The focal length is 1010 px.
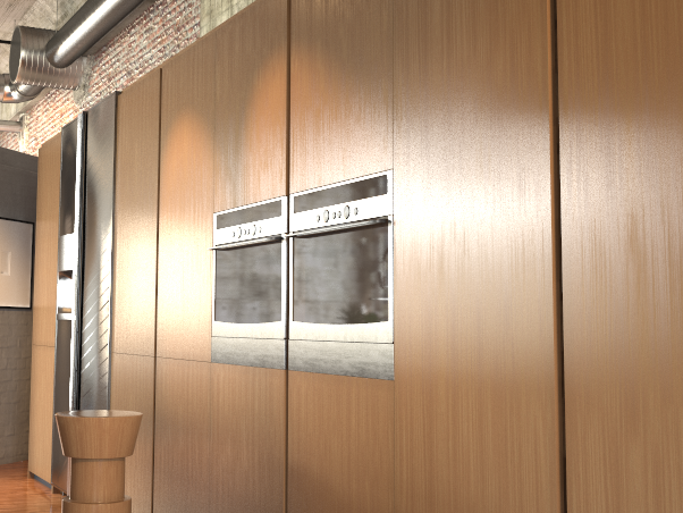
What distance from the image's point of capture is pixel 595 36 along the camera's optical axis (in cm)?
295

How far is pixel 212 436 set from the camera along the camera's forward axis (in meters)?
5.26

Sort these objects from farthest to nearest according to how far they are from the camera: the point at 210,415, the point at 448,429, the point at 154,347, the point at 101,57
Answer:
1. the point at 101,57
2. the point at 154,347
3. the point at 210,415
4. the point at 448,429

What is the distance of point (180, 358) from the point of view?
224 inches

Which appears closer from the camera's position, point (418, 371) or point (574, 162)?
point (574, 162)

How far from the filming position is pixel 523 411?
3167 mm

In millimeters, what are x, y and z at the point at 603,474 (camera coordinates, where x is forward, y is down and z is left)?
(2877, 601, -716)

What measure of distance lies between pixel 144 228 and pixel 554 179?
376 centimetres

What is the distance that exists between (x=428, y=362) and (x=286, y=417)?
1.16m

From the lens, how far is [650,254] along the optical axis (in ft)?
9.03

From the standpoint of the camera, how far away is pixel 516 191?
323 cm

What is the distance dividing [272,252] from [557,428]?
2.00 m

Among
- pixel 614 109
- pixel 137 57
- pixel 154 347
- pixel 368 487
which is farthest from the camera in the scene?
pixel 137 57

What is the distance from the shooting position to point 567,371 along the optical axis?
3008mm

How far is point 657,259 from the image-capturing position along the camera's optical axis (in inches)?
108

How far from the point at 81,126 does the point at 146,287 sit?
80.5 inches

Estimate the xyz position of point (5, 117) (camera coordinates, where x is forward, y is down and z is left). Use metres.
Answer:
(14.60, -2.08, 5.02)

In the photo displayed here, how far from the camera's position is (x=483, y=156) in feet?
11.1

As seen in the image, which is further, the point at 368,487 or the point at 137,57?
the point at 137,57

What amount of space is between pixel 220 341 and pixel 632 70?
2937 millimetres

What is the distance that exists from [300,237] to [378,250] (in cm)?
66

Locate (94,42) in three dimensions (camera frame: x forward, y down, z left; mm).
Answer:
(9928, -2162, 2490)

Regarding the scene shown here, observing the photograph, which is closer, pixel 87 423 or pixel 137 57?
pixel 87 423
